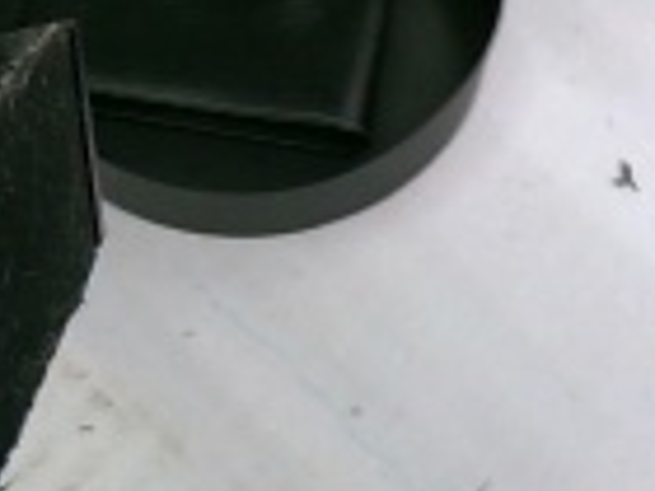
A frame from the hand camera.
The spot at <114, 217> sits 29 cm from the camera.
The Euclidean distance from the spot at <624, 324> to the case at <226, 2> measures 15 cm.
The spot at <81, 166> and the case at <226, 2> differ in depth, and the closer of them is the spot at <81, 166>.
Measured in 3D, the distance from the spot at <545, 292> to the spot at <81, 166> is 20 cm.
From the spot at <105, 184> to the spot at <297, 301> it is 6 cm.
